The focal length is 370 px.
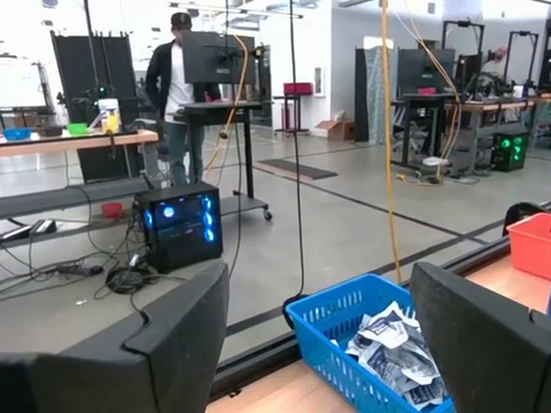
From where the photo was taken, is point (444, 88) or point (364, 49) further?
point (364, 49)

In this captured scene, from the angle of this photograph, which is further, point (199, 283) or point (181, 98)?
point (181, 98)

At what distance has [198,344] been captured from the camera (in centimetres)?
7.9

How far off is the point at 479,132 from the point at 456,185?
0.598m

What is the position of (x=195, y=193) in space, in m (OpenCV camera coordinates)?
(-0.470, -0.077, 2.207)

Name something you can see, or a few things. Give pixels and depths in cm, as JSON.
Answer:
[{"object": "lit computer tower", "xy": [177, 224], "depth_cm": 219.9}, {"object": "standing person", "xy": [177, 93], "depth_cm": 247.5}]

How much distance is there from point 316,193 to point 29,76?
2.443m

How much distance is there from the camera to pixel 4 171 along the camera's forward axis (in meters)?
3.452

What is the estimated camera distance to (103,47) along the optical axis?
262.0cm

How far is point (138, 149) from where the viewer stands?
2.353 meters

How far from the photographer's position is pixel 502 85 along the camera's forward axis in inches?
144.19

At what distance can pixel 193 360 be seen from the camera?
7.7 centimetres

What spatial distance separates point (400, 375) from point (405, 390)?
1.2cm

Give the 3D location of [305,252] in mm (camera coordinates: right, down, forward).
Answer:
(184, 280, 2237)

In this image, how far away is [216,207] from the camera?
227.5 cm

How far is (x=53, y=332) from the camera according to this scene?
5.420 ft

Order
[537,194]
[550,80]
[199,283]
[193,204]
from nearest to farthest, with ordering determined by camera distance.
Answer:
[199,283] → [193,204] → [537,194] → [550,80]

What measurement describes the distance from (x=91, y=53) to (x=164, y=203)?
4.279 ft
